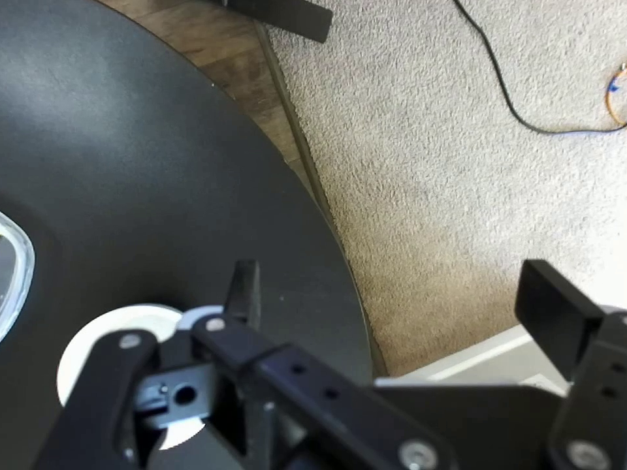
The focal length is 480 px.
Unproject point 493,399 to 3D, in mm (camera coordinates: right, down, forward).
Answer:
(35, 32, 94)

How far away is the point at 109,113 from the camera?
494mm

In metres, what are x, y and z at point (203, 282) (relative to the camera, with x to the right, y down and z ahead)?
(-0.128, 0.056, 0.553)

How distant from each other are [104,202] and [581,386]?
50.9 centimetres

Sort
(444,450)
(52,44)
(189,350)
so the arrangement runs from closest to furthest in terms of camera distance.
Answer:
1. (444,450)
2. (189,350)
3. (52,44)

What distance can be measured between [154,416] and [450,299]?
1.467m

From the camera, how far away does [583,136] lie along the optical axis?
4.680ft

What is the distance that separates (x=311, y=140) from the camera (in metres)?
1.298

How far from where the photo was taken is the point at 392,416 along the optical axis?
0.076 m

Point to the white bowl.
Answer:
[85,345]

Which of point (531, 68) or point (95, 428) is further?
point (531, 68)

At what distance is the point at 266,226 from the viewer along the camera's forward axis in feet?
1.820

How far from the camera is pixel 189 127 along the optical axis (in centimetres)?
51.3

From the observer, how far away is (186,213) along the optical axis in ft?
1.749

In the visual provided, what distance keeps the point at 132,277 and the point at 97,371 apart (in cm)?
46.8

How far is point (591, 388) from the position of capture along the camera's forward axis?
0.287 feet

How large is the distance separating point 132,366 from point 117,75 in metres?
0.463

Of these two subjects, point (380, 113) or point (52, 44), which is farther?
point (380, 113)
